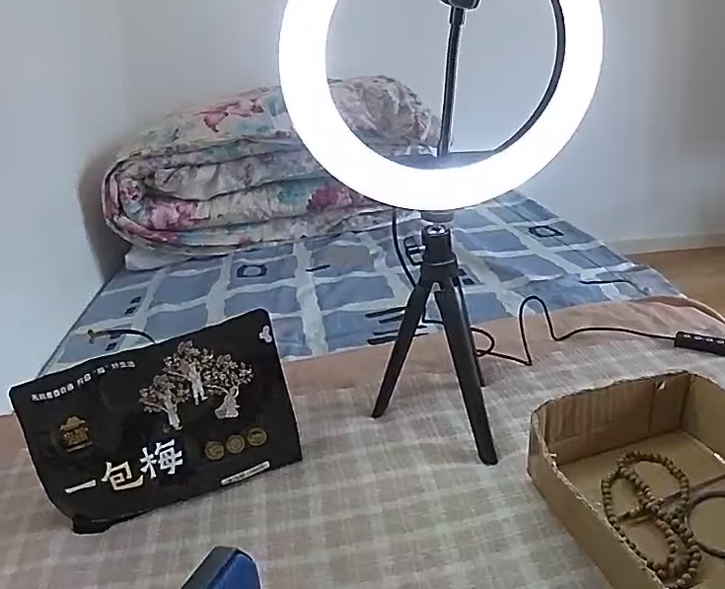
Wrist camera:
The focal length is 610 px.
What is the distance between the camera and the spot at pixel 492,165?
18.6 inches
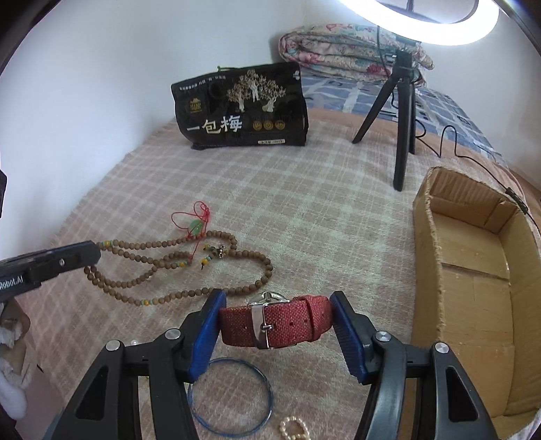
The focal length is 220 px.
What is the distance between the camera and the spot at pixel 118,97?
14.6 inches
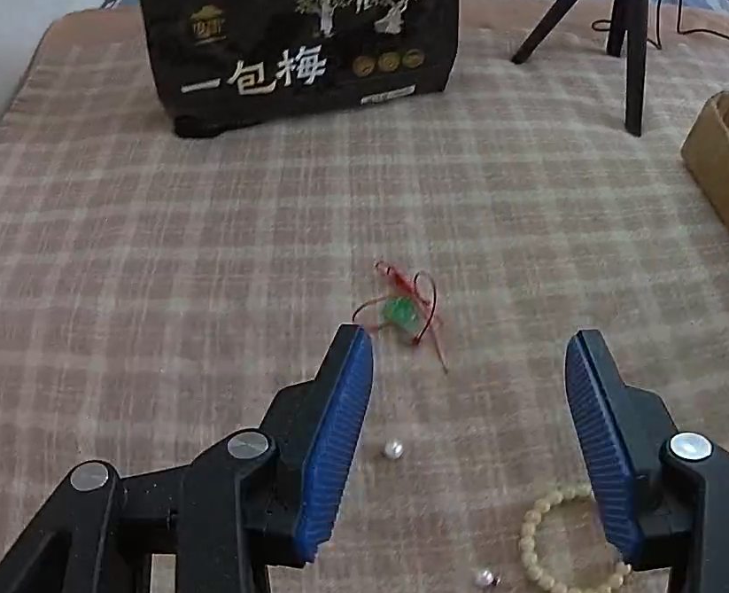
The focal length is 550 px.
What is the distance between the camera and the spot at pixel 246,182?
14.6 inches
